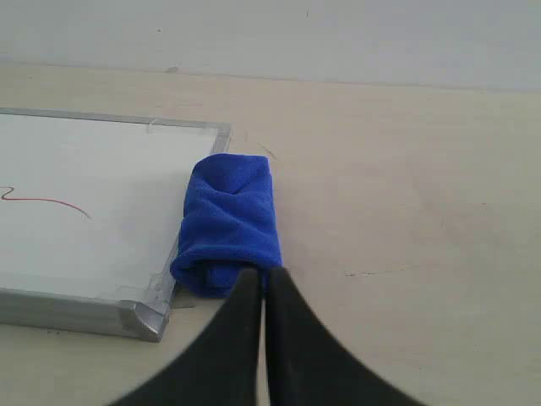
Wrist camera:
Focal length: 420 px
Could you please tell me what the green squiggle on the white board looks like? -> The squiggle on the board is actually red, and it is a thin, curvy line.
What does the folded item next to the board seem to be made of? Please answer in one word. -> Fabric
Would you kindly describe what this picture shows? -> A folded blue cloth rests against the edge of a grey-framed white board with a red squiggle on it, on a light tan surface, with dark gripper fingers in the foreground.
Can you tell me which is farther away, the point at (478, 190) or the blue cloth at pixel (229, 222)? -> the point at (478, 190)
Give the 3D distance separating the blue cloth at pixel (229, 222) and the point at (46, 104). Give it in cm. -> 39.4 cm
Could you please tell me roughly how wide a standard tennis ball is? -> About 6.7 centimetres
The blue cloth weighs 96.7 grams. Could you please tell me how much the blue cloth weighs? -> The blue cloth weighs 96.7 grams.
